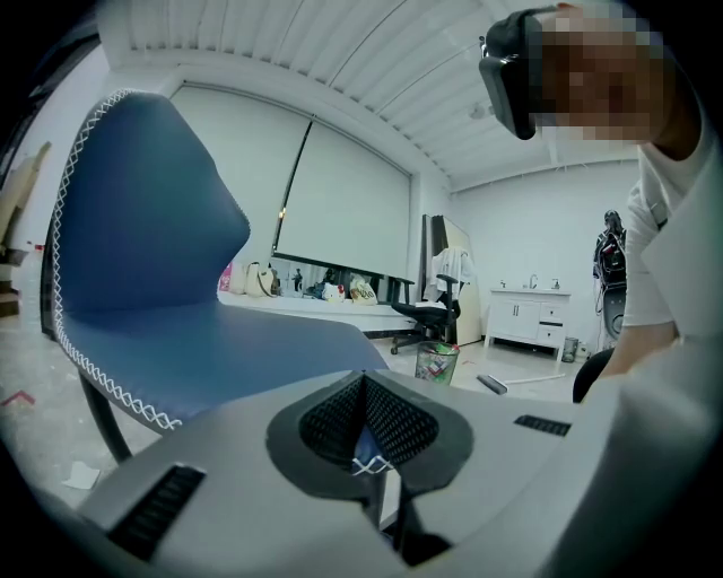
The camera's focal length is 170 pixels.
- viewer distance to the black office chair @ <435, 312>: 5 ft
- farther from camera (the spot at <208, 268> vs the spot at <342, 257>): the spot at <342, 257>
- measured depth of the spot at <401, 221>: 8 ft
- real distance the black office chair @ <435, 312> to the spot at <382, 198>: 6 ft
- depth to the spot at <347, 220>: 6 ft
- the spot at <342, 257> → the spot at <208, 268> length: 5 ft
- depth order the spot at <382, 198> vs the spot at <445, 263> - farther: the spot at <382, 198>
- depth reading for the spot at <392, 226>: 8 ft
